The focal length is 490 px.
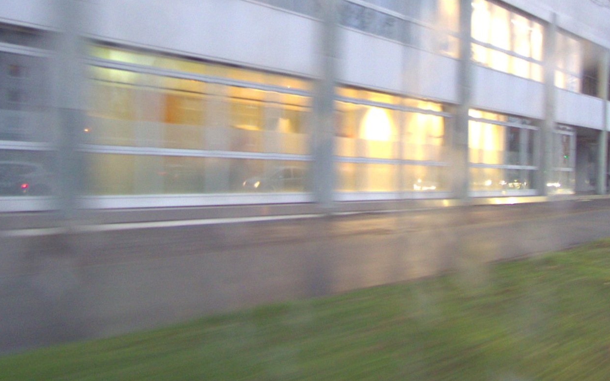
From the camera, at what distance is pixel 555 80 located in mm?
17463

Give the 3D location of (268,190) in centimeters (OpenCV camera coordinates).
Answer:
(-79, 0, 1062)

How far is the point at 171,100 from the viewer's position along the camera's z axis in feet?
48.3

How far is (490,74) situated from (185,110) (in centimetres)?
1025

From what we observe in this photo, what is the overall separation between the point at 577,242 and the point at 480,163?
778cm

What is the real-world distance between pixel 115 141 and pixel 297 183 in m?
4.02

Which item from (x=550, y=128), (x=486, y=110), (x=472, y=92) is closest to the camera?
(x=472, y=92)

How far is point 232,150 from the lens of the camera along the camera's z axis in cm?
1009

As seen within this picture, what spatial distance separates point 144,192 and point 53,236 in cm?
174

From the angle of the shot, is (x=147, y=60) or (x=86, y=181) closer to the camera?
(x=86, y=181)

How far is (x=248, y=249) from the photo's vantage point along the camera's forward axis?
269 inches

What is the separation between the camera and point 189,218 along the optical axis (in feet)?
30.3

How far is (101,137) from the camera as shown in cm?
863

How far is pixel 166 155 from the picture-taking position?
930cm

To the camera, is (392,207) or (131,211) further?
(392,207)

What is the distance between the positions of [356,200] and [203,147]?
4.24 metres

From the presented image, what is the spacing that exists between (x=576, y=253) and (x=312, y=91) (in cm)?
651

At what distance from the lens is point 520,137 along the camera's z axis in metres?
18.6

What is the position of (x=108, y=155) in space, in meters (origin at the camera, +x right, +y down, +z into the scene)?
(-3.42, -0.60, 8.70)

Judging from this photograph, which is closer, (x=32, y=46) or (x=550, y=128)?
(x=32, y=46)

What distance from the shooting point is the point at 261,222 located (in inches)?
377

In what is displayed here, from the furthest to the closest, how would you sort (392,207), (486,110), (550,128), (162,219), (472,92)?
(550,128), (486,110), (472,92), (392,207), (162,219)

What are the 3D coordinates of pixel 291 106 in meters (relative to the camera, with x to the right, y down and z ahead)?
(-0.46, -2.91, 17.36)
